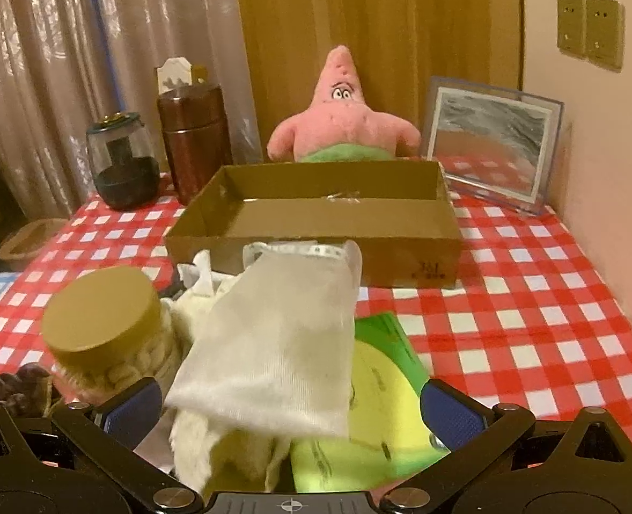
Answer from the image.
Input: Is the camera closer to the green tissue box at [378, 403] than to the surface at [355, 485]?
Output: nope
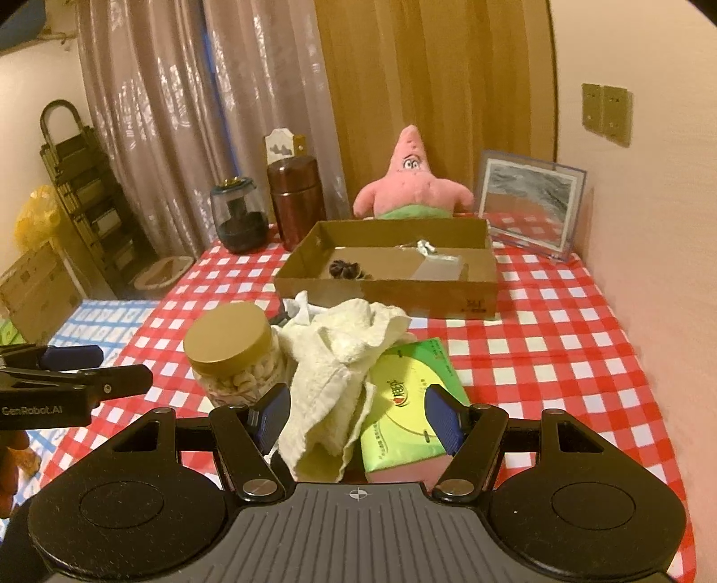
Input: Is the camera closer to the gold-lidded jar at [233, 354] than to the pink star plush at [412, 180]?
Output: yep
